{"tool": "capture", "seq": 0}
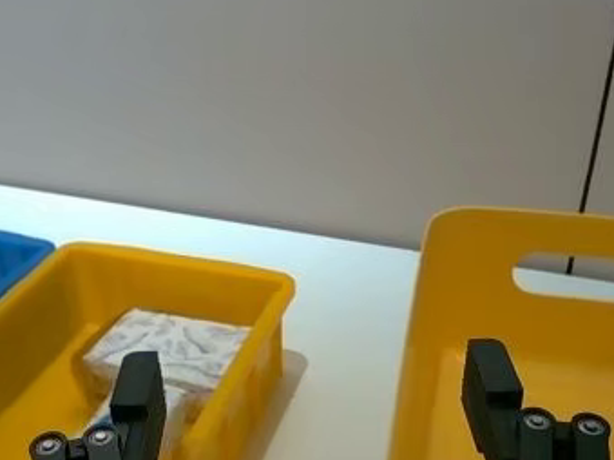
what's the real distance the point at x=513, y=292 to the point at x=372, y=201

19.7 centimeters

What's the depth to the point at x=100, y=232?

66.7 centimeters

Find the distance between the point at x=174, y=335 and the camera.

46.5 centimeters

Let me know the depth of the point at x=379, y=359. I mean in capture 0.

51.3 centimeters

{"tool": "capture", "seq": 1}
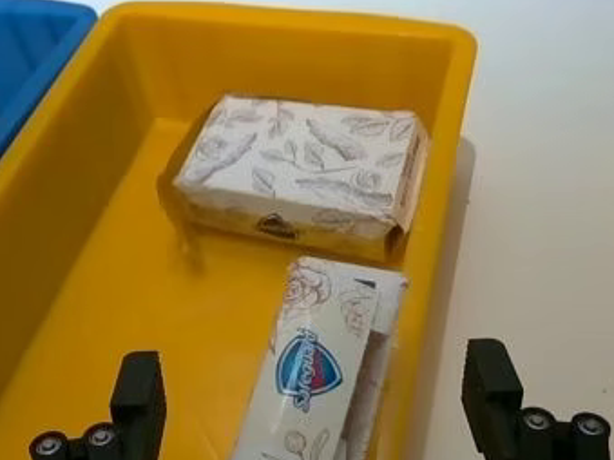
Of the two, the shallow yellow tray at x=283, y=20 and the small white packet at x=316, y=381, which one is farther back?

The shallow yellow tray

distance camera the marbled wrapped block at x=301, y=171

31.0 centimeters

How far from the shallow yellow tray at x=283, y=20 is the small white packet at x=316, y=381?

20.8 centimeters

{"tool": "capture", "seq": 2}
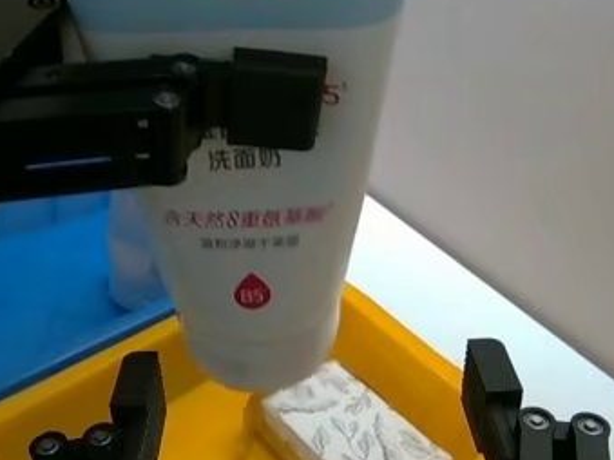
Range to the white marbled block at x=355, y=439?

39.5 centimeters

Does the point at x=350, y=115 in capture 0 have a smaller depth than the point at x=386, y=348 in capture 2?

Nope

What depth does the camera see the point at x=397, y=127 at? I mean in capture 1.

32.0 centimeters

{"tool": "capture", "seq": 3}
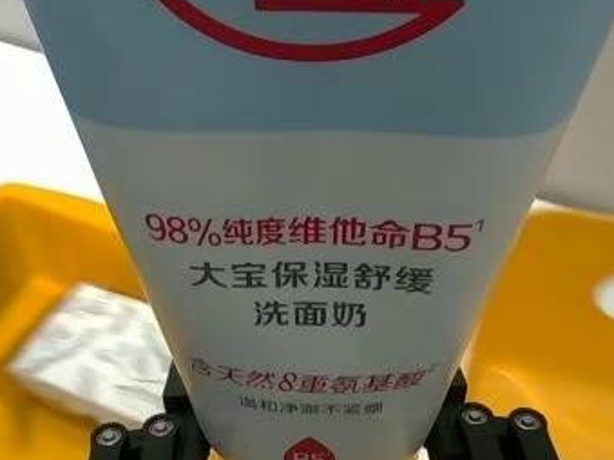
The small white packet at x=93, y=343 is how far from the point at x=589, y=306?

24.4 centimeters

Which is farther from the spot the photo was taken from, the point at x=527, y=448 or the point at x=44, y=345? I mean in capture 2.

The point at x=44, y=345

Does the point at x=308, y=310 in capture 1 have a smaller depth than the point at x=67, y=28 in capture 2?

Nope

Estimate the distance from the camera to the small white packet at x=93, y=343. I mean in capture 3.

34.5 centimeters

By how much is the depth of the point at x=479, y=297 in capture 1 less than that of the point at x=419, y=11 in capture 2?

25.8 centimeters

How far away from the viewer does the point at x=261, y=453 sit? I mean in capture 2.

41.4 centimeters

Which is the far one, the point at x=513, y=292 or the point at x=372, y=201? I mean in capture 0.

The point at x=372, y=201

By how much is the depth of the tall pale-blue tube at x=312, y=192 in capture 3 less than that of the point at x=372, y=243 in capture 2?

51.6 centimeters

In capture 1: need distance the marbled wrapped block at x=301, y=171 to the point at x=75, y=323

12.1 centimeters

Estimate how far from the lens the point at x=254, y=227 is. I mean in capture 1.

31.7 centimeters

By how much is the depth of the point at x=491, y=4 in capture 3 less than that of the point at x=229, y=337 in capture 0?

39.2 centimeters

